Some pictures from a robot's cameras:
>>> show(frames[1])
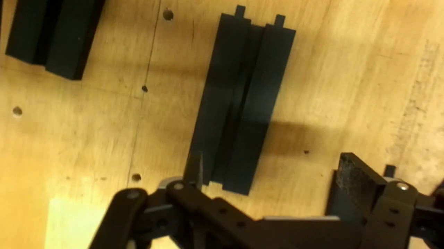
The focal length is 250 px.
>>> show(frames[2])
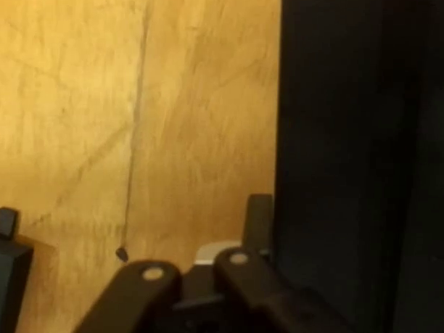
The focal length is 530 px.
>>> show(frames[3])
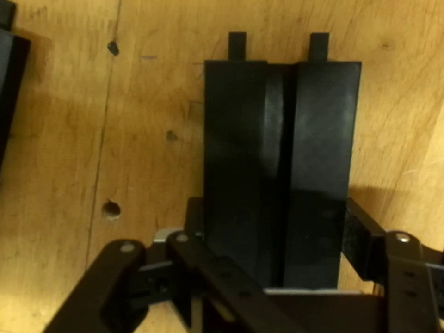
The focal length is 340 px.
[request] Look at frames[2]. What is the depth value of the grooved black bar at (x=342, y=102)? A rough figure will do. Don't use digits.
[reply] Thirteen centimetres.
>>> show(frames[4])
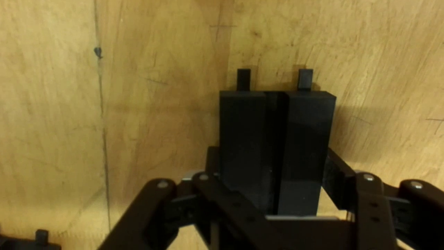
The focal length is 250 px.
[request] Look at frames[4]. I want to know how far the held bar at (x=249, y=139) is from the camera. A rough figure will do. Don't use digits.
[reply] Fifteen centimetres.
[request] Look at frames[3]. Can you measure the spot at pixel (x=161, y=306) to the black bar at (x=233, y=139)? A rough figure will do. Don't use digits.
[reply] Ten centimetres.
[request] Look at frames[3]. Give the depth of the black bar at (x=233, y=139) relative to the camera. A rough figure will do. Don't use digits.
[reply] Fourteen centimetres.
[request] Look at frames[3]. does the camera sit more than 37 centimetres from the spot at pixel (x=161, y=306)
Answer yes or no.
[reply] No.
